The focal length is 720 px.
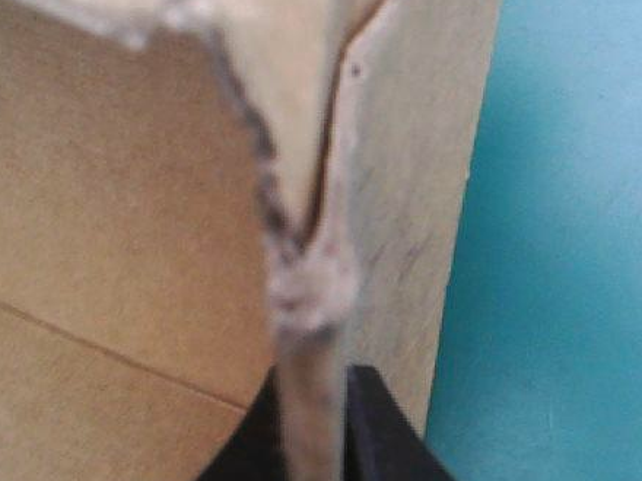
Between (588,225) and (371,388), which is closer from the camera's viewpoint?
(371,388)

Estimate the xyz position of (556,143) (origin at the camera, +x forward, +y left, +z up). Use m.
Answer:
(0.216, -0.070, 0.029)

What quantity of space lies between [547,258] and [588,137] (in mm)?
38

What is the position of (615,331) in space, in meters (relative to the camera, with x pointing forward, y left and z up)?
(0.213, -0.086, -0.027)

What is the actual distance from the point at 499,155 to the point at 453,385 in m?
0.074

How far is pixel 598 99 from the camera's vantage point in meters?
0.211

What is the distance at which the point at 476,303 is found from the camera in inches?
8.94

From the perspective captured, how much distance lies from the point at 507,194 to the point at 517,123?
0.072 feet

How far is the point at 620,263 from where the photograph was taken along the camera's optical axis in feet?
0.694

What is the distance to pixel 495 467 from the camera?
22.7cm

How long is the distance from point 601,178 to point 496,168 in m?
0.030

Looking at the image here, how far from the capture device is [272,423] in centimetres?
9.7

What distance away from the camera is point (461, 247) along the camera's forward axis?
0.748ft

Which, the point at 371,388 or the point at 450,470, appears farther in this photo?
the point at 450,470

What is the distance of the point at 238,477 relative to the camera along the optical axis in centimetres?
8.4

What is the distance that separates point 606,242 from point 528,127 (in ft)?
0.134

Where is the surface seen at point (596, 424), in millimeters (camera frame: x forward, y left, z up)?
(216, -81, -54)

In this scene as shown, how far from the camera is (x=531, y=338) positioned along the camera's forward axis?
22.2 cm

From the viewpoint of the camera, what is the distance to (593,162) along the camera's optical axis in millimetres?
213
